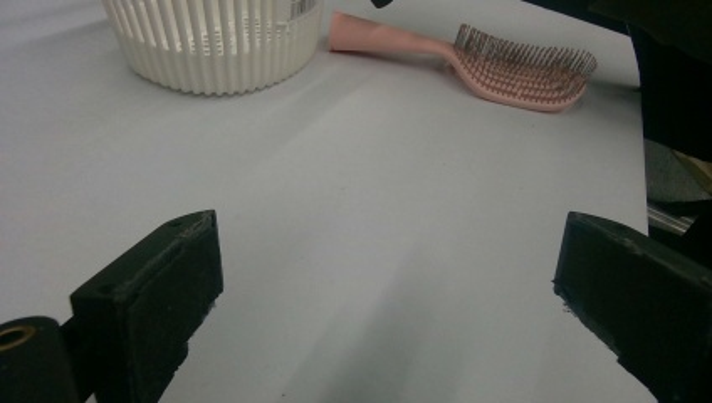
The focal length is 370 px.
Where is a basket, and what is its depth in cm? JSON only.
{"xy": [209, 46], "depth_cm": 21.4}
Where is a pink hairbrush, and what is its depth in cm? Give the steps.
Pixel: (524, 76)
Endpoints: (330, 31), (585, 86)
Size in pixels = sqrt((585 - 330)^2 + (86 - 31)^2) = 261 px
Physical size ≈ 22.4 cm
Distance = focal length * physical size / size in pixels = 370 * 22.4 / 261 = 31.8 cm
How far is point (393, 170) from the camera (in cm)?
22.8
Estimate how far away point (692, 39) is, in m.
0.281
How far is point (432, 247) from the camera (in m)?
0.193
